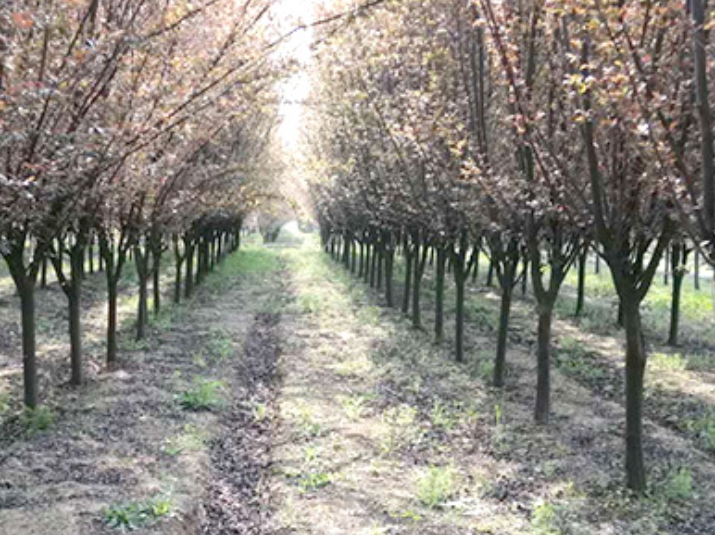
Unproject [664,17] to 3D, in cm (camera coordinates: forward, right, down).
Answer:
(685, 248, -203)

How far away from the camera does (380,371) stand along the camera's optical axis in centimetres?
1383

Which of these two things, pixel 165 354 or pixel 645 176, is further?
pixel 165 354

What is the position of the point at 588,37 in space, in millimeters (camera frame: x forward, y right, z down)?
(7636, 2098, -2096)

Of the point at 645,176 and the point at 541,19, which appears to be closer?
the point at 645,176

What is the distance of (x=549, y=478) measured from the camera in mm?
8706

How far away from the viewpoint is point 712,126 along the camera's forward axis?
5949 millimetres

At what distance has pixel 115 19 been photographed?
7.99 m

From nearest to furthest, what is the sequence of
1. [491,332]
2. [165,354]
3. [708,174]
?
[708,174] → [165,354] → [491,332]

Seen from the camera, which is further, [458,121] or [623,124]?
[458,121]

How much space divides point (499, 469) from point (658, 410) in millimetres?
4198

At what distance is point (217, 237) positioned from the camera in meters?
37.1

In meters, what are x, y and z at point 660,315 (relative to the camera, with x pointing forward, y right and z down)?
(21.35, 7.86, 1.30)

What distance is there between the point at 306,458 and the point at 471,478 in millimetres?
1850

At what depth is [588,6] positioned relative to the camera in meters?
5.95

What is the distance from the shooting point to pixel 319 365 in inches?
569

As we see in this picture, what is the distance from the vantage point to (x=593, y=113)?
24.0 ft

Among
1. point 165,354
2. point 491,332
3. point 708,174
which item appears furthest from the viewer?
point 491,332

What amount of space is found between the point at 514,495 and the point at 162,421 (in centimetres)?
465

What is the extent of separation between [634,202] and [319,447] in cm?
442

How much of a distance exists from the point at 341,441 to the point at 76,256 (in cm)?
558

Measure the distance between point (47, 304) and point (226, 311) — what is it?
200 inches

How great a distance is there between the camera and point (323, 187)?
3238 centimetres
